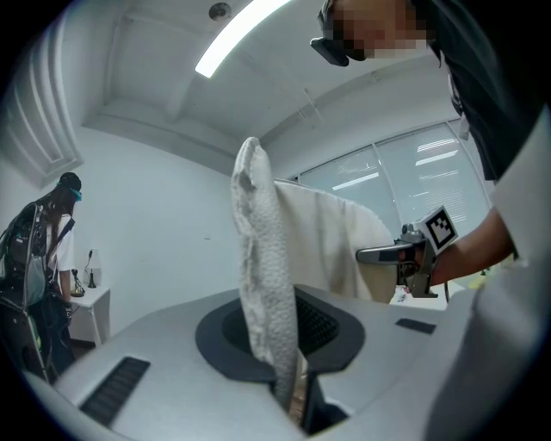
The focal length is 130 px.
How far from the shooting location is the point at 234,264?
1.931 metres

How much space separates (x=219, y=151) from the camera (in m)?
2.301

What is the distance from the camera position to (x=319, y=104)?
181.5 centimetres

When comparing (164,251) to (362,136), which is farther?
(362,136)

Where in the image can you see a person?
(65, 250)

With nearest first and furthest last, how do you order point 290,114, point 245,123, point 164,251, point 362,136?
point 164,251, point 362,136, point 290,114, point 245,123

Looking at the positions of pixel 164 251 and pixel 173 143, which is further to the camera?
pixel 173 143

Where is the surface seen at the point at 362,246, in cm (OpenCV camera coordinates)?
(14.4, 4.4, 19.0)

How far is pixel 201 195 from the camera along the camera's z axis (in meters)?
1.770

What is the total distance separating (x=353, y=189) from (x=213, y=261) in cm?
211.3

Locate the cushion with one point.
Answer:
(263, 276)

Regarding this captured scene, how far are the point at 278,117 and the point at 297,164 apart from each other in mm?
1001

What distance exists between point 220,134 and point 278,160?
4.410 ft

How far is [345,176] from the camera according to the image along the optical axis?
155.5 cm

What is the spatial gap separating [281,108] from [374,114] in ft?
5.009

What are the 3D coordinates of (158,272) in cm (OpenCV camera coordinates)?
(-137.4, 61.9, 115.8)

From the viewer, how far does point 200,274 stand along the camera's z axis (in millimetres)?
1523

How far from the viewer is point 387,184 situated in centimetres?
122.1

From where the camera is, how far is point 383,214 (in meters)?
1.229
